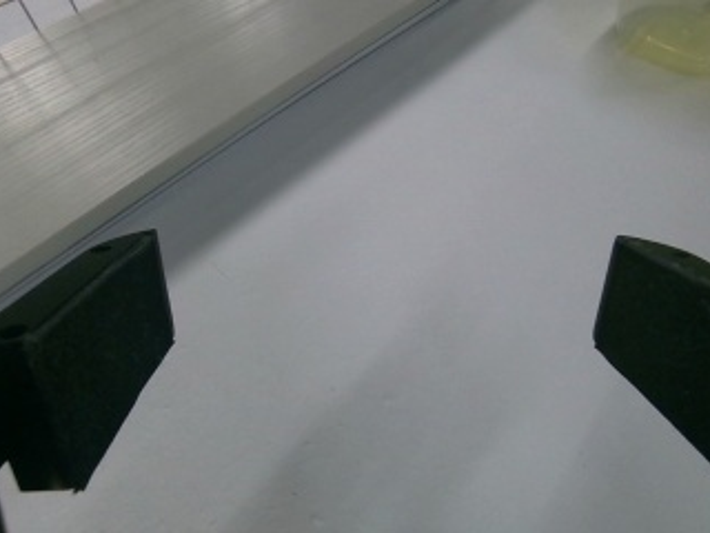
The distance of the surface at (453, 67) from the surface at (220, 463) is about 9 in.
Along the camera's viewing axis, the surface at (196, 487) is 6 in out.
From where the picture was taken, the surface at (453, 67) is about 10 in away.
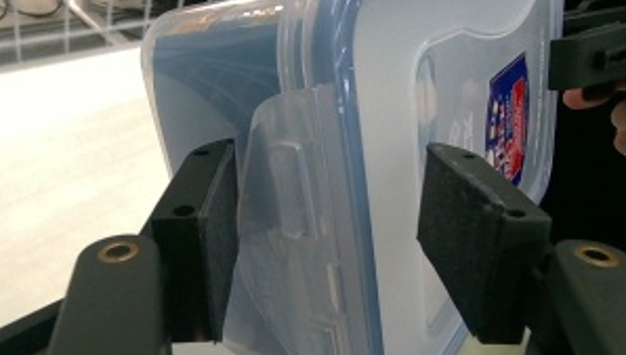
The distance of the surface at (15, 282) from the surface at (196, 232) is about 13 in.
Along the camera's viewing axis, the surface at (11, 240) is 14 in out.
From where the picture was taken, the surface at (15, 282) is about 13 in away.
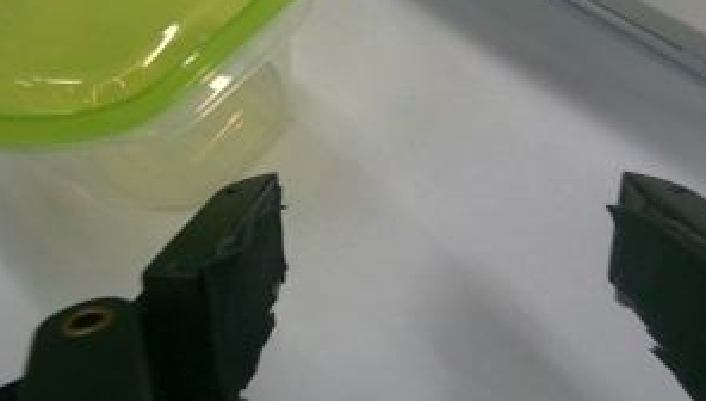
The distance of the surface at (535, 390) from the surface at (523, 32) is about 5 in.
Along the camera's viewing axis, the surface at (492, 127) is 7 in out.
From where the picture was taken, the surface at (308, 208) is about 7 in away.
